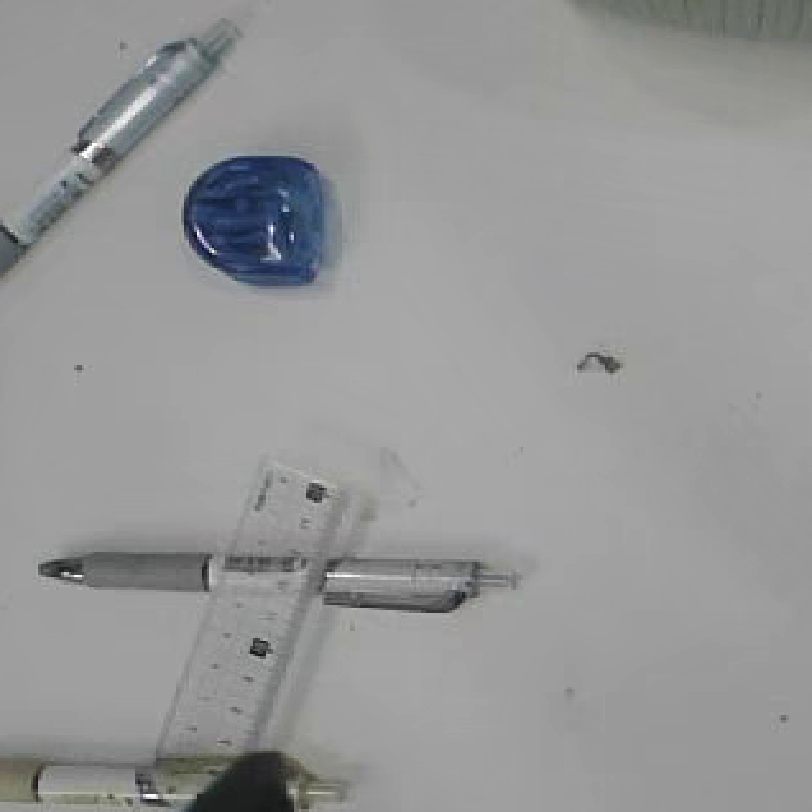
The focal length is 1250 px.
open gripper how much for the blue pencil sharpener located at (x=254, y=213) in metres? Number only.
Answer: 0.04
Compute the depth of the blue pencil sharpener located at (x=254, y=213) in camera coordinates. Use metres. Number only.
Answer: 0.38
